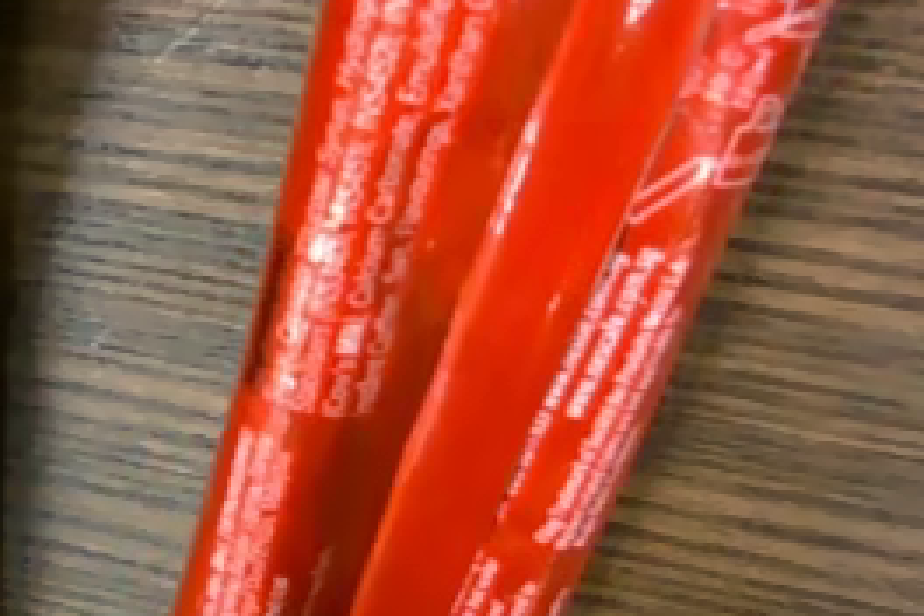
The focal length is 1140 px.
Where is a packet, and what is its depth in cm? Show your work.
Position in the image: (386, 565)
Opposite edges: (273, 247), (650, 415)
Size in pixels = sqrt((650 - 273)**2 + (415 - 247)**2) = 413 px
Real size ~ 2.6 cm
Distance from the camera = focal length * real size / size in pixels = 1140 * 2.6 / 413 = 7.2 cm
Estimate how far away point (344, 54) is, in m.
0.06
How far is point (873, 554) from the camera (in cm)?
8.0
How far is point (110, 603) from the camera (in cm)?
10.2
